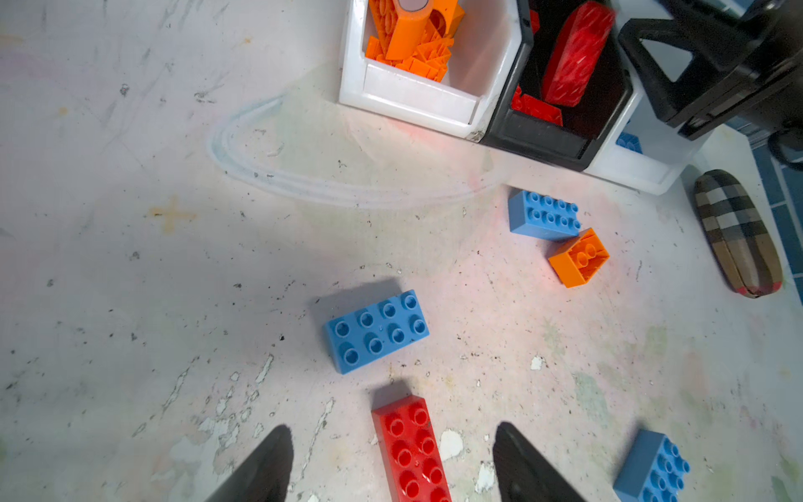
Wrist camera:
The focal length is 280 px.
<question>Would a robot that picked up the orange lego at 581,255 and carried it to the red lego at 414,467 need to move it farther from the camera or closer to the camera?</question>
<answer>closer</answer>
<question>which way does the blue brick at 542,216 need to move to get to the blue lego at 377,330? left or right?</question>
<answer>left</answer>
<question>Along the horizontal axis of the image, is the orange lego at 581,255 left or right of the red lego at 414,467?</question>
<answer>right</answer>
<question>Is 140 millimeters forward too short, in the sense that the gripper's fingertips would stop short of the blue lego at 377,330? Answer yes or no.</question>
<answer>no</answer>
